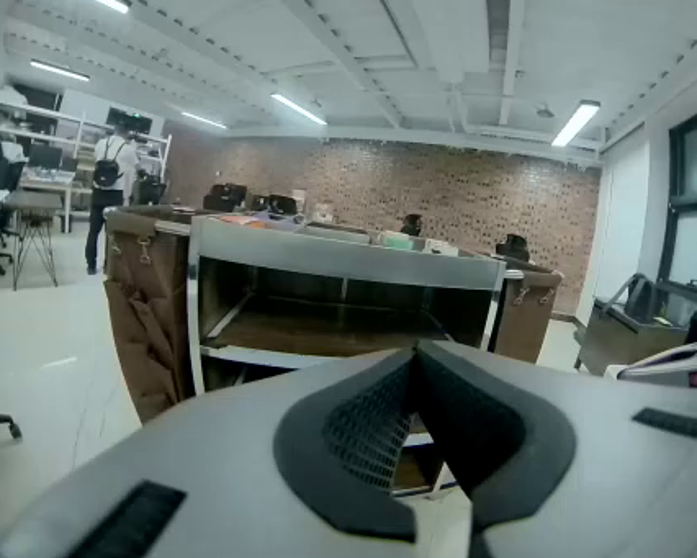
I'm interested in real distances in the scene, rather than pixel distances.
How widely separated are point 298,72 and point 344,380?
381.8 cm

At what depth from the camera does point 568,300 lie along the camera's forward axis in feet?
9.310

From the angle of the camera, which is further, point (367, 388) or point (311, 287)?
point (311, 287)

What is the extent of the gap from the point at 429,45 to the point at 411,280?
201.4 centimetres

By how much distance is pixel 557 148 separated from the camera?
241.1cm

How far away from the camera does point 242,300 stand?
911 mm

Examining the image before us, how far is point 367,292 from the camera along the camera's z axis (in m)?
1.014

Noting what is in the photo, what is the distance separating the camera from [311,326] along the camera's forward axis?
2.644 ft

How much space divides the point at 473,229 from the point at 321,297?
3126 mm

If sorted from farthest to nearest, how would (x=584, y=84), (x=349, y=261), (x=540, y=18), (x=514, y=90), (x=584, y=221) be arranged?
(x=584, y=221) → (x=514, y=90) → (x=584, y=84) → (x=540, y=18) → (x=349, y=261)

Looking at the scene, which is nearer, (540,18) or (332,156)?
(540,18)

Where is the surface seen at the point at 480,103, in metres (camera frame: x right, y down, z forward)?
(1.613, -2.226, 2.323)

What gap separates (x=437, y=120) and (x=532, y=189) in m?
1.895

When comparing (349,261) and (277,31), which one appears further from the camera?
(277,31)

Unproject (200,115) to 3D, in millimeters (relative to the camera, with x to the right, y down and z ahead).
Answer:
(-3096, -2972, 4032)

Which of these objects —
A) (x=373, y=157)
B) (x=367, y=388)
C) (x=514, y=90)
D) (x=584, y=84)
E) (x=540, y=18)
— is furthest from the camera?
(x=373, y=157)

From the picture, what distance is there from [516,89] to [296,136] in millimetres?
3965

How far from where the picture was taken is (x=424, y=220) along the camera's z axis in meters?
3.638

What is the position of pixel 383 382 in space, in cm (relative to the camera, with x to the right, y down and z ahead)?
(1.2, 3.8, 9.0)

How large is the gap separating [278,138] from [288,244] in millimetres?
5076

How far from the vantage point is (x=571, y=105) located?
1657 millimetres

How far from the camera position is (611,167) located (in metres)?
1.915

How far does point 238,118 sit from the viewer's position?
4.338 metres
